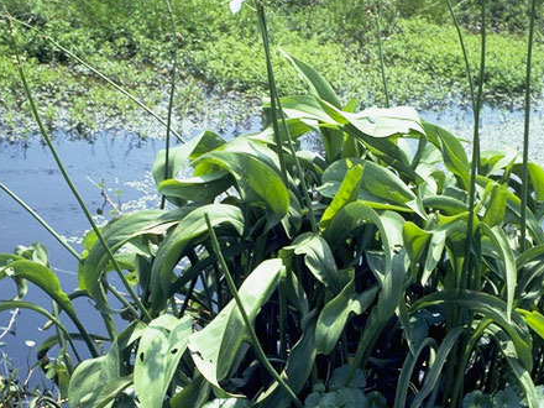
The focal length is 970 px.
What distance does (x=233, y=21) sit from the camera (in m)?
1.79

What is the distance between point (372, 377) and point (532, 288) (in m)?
0.28

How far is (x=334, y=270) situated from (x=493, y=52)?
79cm

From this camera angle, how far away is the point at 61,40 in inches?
70.3

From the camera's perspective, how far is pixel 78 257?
1.55 m

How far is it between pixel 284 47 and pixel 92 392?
0.77 meters

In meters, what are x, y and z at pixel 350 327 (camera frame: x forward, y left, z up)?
(1.50, -0.12, -0.19)

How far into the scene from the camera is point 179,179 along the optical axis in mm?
1573

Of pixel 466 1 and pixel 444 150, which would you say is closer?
pixel 444 150

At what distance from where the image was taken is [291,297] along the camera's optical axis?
1.45 meters

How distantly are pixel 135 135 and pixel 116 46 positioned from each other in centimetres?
17

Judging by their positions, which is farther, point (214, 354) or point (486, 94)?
point (486, 94)

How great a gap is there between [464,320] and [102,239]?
55cm

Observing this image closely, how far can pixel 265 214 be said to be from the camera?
1514 millimetres

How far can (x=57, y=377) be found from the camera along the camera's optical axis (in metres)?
1.66

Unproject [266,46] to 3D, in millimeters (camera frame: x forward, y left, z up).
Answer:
(1315, 7, 212)

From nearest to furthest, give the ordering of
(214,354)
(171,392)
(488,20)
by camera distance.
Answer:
(214,354), (171,392), (488,20)

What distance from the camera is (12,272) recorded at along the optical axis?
1.51 meters

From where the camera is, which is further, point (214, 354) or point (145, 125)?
point (145, 125)

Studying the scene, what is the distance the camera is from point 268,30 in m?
1.84

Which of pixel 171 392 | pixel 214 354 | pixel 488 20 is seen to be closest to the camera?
pixel 214 354

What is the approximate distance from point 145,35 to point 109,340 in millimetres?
570

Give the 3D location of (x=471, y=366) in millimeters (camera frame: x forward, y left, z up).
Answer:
(1531, -318, -259)
